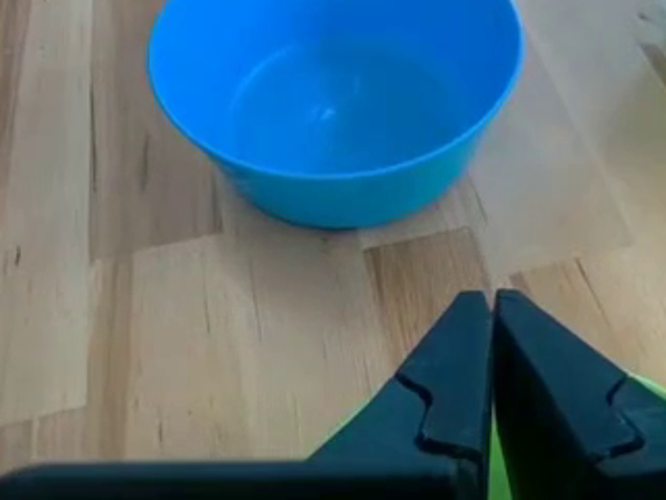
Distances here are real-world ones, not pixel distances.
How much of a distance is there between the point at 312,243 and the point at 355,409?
5.9cm

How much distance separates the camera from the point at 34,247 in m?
0.242

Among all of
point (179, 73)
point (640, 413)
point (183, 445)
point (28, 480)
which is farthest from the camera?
point (179, 73)

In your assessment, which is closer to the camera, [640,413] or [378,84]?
[640,413]

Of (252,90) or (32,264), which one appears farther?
(252,90)

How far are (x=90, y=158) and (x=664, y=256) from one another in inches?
8.22

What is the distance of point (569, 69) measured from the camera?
0.263 metres

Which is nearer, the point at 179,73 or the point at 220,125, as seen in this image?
the point at 179,73

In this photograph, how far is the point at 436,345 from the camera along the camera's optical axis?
8.2 cm

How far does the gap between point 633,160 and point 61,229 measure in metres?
0.205

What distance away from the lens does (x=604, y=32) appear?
0.273 metres

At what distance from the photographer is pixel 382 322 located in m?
0.214

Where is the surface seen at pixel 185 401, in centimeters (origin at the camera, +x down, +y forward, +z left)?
(4.4, 20.8, 4.2)

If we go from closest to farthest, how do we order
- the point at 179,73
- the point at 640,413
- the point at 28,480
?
the point at 28,480, the point at 640,413, the point at 179,73

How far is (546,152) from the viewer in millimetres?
242

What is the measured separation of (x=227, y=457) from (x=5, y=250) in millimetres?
108

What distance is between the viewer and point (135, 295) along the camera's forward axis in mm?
228

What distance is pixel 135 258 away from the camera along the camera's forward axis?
0.236 m

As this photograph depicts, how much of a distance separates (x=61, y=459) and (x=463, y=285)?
12.7 cm

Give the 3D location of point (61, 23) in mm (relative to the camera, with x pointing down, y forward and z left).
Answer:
(-98, 302, 116)

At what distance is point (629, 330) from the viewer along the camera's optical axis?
0.204 meters

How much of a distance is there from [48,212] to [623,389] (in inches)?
8.81

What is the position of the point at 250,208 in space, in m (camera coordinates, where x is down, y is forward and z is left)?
(-0.015, 0.242, 0.028)
